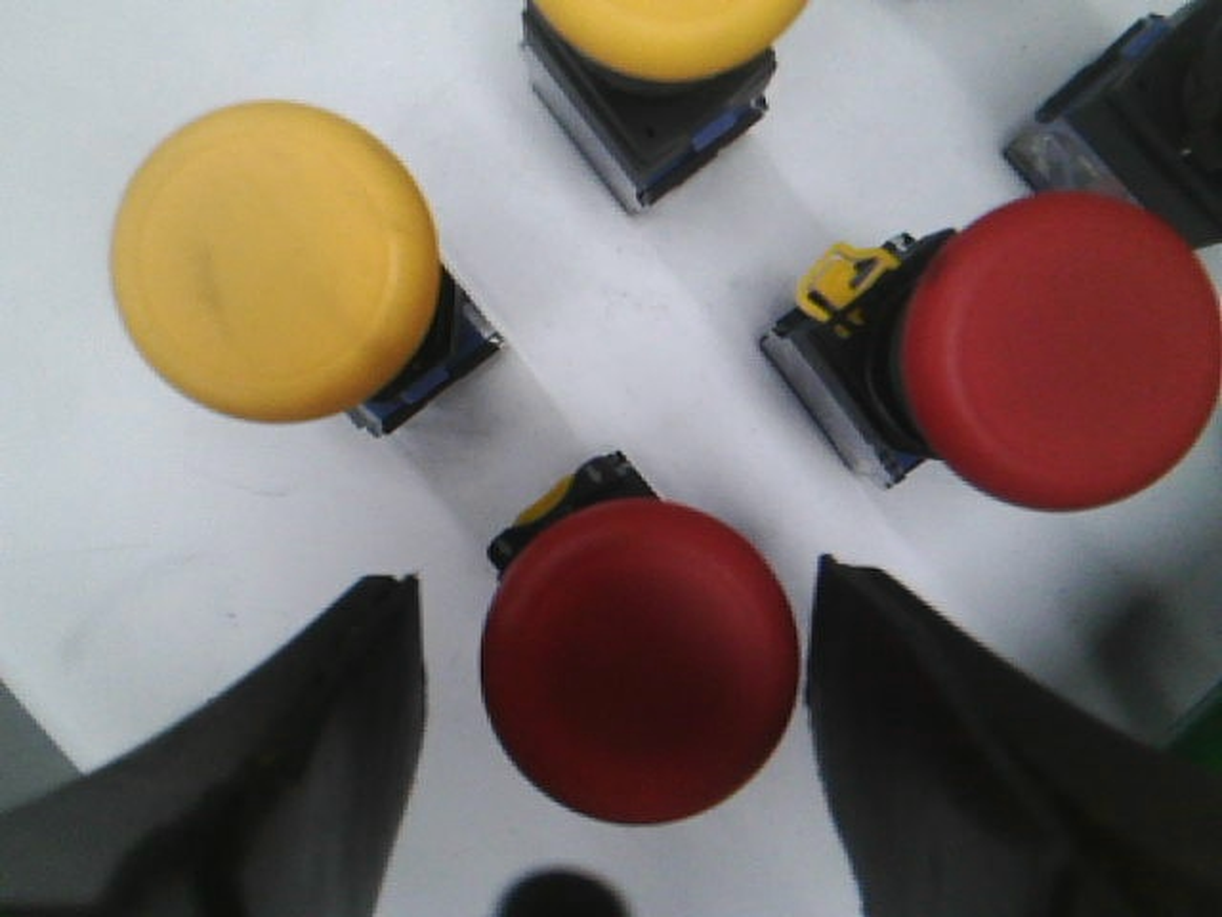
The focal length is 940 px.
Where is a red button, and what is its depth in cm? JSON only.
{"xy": [642, 635], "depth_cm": 11.2}
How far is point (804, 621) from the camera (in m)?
0.182
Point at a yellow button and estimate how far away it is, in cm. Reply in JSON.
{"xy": [277, 262], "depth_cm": 11.1}
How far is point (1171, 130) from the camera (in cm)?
14.9
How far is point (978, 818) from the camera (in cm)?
6.6
